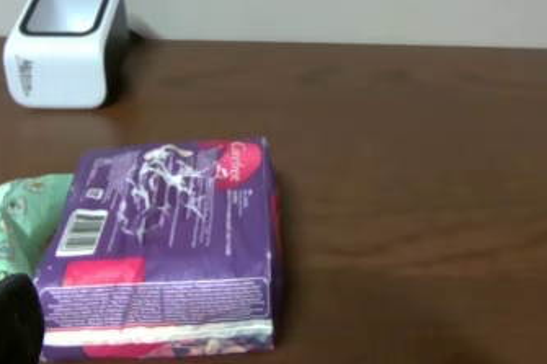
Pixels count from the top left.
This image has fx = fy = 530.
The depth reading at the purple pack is 24.5 cm.
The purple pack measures 11.1 cm across.
